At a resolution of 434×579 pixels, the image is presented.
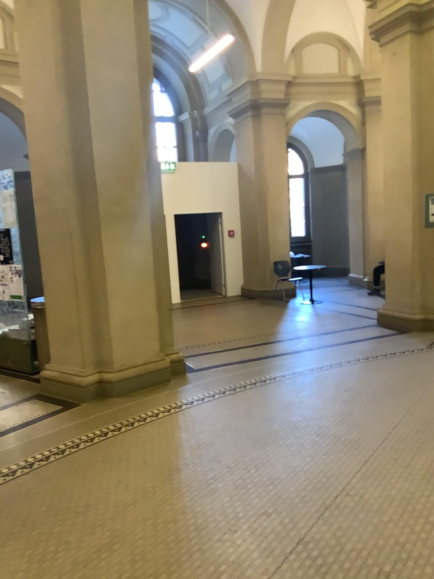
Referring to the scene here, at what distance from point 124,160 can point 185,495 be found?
10.4 feet

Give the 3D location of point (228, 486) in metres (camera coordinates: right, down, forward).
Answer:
(0.07, 1.23, 2.88)

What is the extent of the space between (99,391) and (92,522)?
7.03 feet

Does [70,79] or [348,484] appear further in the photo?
[70,79]

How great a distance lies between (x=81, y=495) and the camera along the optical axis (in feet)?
9.42

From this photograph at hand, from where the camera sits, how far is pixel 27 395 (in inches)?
188

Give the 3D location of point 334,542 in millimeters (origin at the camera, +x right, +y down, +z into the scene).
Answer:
(577, 1264, 2320)

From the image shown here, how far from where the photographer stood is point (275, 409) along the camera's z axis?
404 cm

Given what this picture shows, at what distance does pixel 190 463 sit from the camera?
319cm

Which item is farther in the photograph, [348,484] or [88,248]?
[88,248]

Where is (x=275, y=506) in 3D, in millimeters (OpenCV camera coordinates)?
(331, 1238, 2639)

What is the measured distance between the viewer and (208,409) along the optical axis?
4.15 m

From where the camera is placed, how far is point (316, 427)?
11.9 ft

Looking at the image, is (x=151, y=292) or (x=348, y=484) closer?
(x=348, y=484)

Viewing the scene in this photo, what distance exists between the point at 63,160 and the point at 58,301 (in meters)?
1.38

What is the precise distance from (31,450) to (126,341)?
5.00ft

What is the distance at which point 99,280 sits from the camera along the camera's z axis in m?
4.68

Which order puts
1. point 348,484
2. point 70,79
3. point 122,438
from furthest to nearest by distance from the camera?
point 70,79 > point 122,438 > point 348,484

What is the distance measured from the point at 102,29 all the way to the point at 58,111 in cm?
86

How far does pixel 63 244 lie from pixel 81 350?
41.7 inches

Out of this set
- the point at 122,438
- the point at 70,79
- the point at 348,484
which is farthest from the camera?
the point at 70,79

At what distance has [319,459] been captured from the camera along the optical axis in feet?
10.3

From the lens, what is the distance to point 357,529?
7.89 ft
